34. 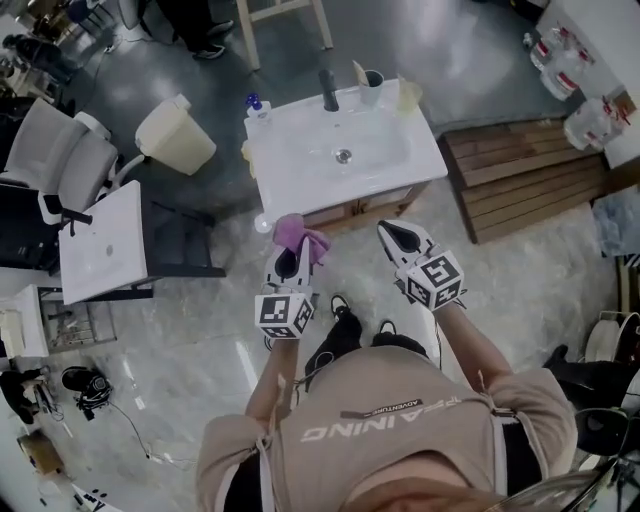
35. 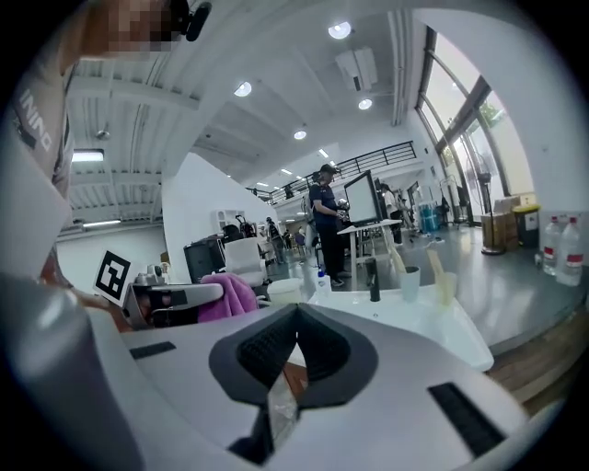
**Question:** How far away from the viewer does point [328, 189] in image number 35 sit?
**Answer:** 1.91 m

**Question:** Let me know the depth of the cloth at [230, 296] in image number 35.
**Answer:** 0.20 m

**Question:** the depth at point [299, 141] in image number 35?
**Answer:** 6.05 m

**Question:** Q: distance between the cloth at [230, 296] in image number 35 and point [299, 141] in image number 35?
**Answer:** 7.54 m

